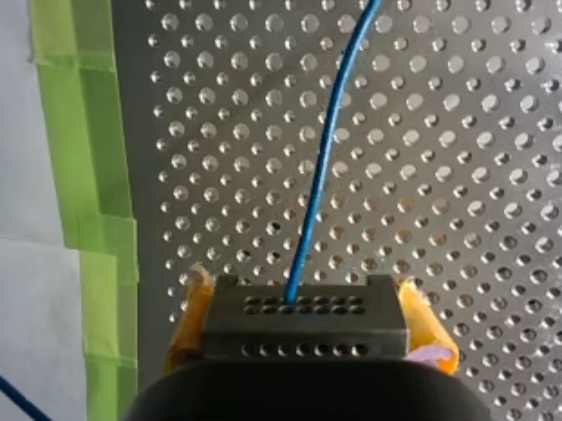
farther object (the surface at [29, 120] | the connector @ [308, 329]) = surface at [29, 120]
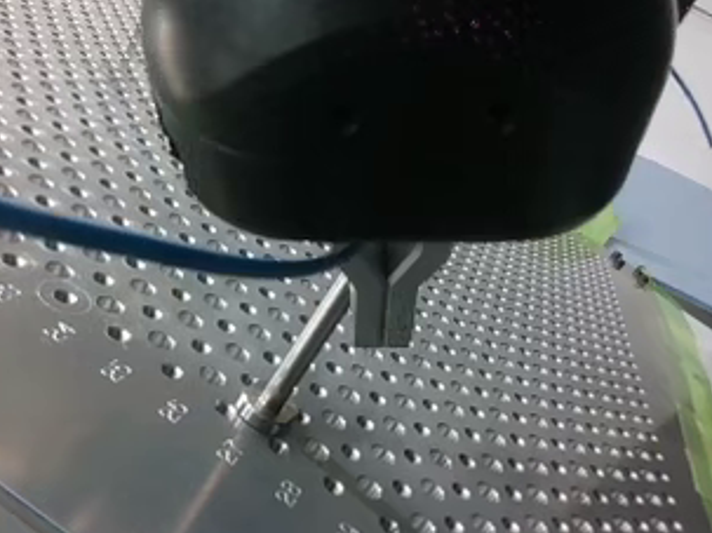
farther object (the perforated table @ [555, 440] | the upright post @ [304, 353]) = perforated table
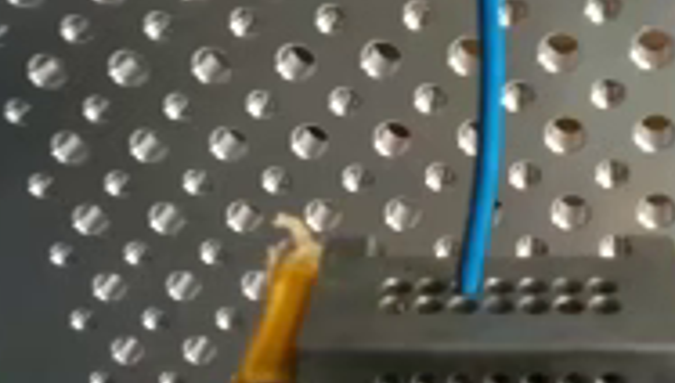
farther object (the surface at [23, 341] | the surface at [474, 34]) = surface at [23, 341]
